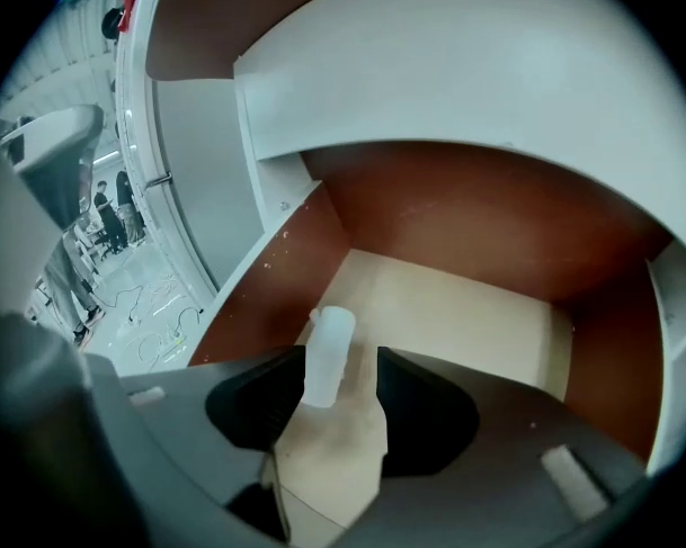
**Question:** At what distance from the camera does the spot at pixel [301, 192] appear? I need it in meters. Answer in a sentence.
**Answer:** The estimated depth of the spot at pixel [301, 192] from the camera is 0.136 m.

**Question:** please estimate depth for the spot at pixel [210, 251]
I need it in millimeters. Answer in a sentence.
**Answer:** In camera coordinates, the spot at pixel [210, 251] has a depth of 383 mm.

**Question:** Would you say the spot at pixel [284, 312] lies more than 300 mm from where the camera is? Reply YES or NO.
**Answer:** NO

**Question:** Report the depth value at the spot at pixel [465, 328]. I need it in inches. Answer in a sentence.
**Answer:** The camera sees the spot at pixel [465, 328] at a depth of 5.4 in.

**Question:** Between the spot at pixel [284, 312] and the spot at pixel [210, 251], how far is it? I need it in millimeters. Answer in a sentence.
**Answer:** The vector from the spot at pixel [210, 251] to the spot at pixel [284, 312] has a length of 398 mm.

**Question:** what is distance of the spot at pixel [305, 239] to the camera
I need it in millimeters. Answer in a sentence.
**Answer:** Seen from the camera, the spot at pixel [305, 239] lies at a depth of 144 mm.

